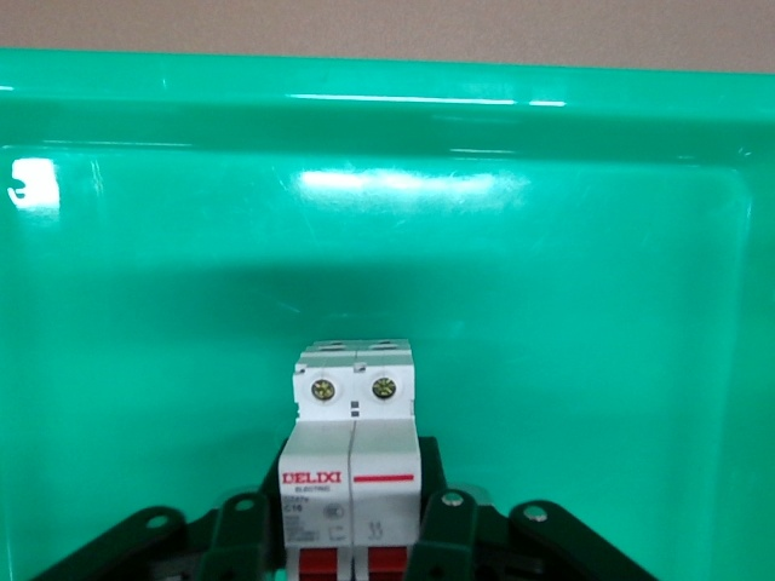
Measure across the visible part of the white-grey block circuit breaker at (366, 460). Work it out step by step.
True size: about 3.5 cm
Edge pixels: (280, 460), (419, 460)
Apparent size = 419 - 280 = 139 px
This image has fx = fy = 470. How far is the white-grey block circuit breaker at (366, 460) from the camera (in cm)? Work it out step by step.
Distance = focal length * true size / apparent size = 470 * 3.5 / 139 = 11.8 cm
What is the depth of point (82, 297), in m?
0.17
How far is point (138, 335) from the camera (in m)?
0.18
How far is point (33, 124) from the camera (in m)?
0.15
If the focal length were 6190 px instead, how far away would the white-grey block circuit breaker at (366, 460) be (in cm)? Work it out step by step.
Distance = focal length * true size / apparent size = 6190 * 3.5 / 139 = 155.9 cm
